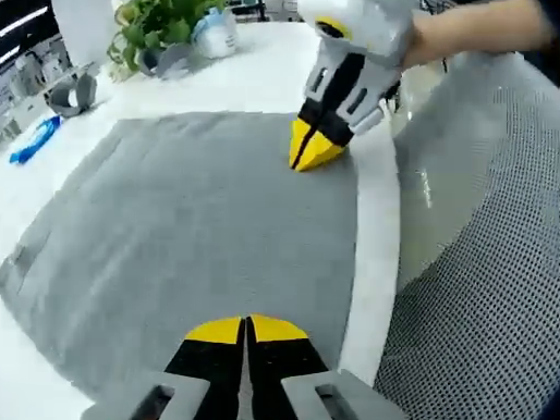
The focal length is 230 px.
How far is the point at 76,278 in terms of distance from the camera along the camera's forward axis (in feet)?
0.448

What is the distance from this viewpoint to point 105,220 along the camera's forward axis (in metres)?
0.179

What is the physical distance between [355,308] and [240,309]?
8.1 centimetres

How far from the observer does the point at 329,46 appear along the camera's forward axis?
169 millimetres

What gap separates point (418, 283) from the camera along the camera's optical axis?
16.2 centimetres

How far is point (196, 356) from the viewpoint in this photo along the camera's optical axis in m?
0.065

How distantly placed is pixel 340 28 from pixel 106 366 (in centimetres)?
27.8

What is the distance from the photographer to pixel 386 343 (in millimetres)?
134

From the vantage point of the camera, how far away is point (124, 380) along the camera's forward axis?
0.316ft

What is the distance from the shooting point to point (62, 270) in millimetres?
138

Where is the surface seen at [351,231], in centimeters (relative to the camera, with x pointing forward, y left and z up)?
(18.9, -6.1, -1.8)

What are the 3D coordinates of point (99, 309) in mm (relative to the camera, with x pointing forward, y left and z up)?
(125, 137, -78)

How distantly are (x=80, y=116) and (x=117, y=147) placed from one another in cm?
31.1

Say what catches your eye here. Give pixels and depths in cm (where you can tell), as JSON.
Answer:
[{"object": "potted plant", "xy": [158, 12]}, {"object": "grey towel", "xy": [175, 230], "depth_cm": 17.9}]

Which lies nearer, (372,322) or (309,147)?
(372,322)

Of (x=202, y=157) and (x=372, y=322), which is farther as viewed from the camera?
(x=202, y=157)

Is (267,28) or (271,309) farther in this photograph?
(267,28)

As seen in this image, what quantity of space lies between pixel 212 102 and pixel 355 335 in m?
0.365
